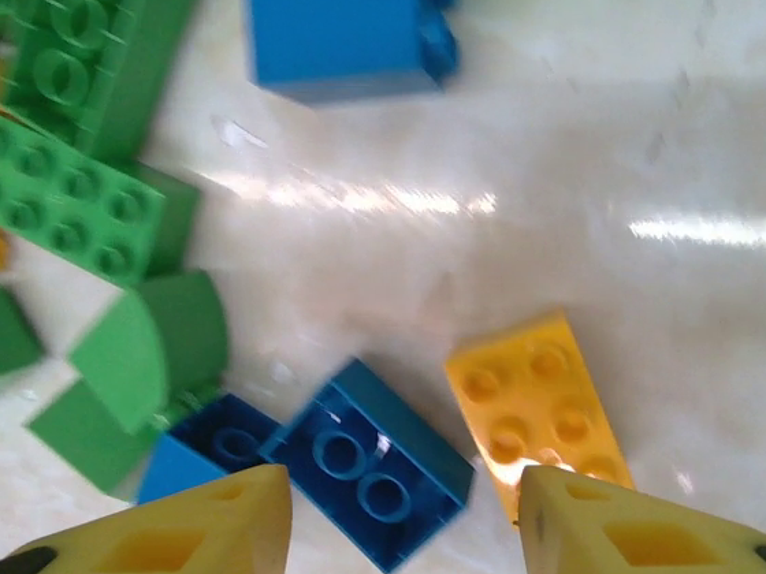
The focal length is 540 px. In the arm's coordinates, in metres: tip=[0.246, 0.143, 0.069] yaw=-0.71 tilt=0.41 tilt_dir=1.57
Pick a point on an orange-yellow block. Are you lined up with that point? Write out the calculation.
Orange-yellow block: at (521, 386)
Spot straight below the gripper: (449, 408)
Offset right in the picture ≈ 0.018 m
Offset up in the picture ≈ 0.007 m
Picture right, in the arm's axes = (cos(yaw), sin(yaw)) = (cos(-0.71), sin(-0.71)) = (0.758, -0.652)
Picture up, in the arm's axes = (-sin(yaw), cos(yaw)) = (0.652, 0.758)
Move = offset right · picture right + offset up · picture up = 0.018 · (0.758, -0.652) + 0.007 · (0.652, 0.758) = (0.018, -0.006) m
Target = tip + move = (0.246, 0.143) + (0.018, -0.006) = (0.264, 0.137) m
Distance to move = √(0.018² + (-0.006)²) = 0.019 m
Lined up (within 0.02 m)? 0.019 < 0.02, so yes
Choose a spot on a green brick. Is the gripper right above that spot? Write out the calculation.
Green brick: at (115, 220)
Spot straight below the gripper: (449, 408)
Offset right in the picture ≈ -0.092 m
Offset up in the picture ≈ 0.047 m
Picture right, in the arm's axes = (cos(yaw), sin(yaw)) = (cos(-0.71), sin(-0.71)) = (0.758, -0.652)
Picture up, in the arm's axes = (-sin(yaw), cos(yaw)) = (0.652, 0.758)
Move = offset right · picture right + offset up · picture up = -0.092 · (0.758, -0.652) + 0.047 · (0.652, 0.758) = (-0.039, 0.096) m
Target = tip + move = (0.246, 0.143) + (-0.039, 0.096) = (0.207, 0.239) m
Distance to move = √((-0.039)² + 0.096²) = 0.104 m
Lined up (within 0.02 m)? 0.104 ≥ 0.02, so no
